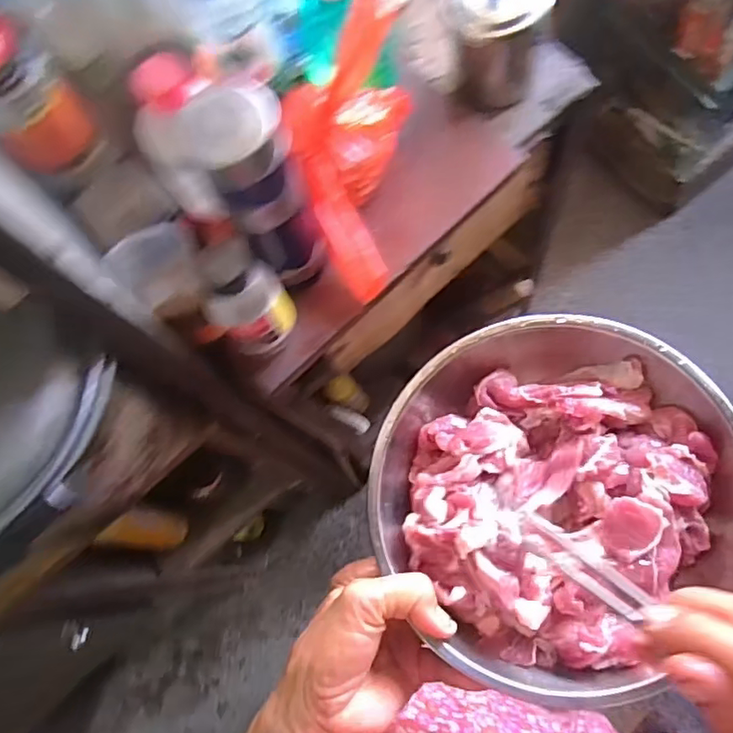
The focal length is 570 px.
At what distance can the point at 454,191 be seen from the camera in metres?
0.58

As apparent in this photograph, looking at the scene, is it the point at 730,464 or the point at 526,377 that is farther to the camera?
the point at 526,377

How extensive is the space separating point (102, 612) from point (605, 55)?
1.41 m

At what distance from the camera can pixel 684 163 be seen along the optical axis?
1.23m

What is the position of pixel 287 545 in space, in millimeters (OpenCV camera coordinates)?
(-172, 399, 1248)

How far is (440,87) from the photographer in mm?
635

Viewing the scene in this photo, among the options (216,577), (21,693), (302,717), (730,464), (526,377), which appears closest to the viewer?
(302,717)

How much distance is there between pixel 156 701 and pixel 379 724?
3.724 ft

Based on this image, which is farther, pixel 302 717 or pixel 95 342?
pixel 95 342

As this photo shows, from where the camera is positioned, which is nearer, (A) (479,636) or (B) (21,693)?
(A) (479,636)

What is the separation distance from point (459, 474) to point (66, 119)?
393 millimetres

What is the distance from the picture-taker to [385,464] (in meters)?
0.33

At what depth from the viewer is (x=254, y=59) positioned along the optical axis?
0.52 meters

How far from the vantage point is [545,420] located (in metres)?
0.33

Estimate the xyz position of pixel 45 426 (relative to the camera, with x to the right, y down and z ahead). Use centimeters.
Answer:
(-21.5, 4.2, 40.1)

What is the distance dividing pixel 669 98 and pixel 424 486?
4.111ft

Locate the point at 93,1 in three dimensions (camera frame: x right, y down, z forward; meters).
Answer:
(-0.190, -0.254, 0.441)

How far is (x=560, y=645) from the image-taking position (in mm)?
279

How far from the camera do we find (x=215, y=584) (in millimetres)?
1208

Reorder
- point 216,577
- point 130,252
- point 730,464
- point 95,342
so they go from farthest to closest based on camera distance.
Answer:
point 216,577, point 130,252, point 95,342, point 730,464

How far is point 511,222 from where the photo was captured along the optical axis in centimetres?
70.5

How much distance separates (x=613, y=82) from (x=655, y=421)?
3.896 ft

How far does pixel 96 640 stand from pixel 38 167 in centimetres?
73.2
